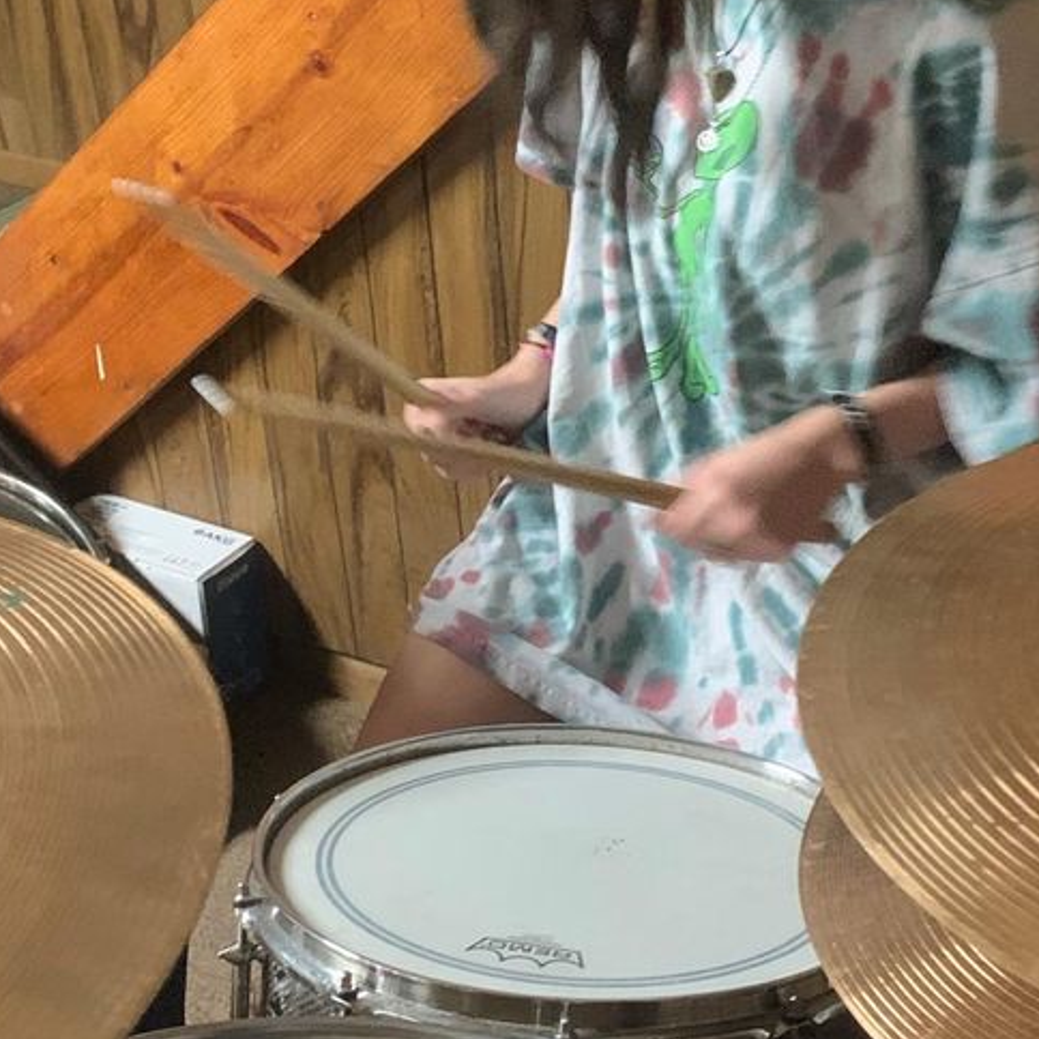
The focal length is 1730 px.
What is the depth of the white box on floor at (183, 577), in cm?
184.1
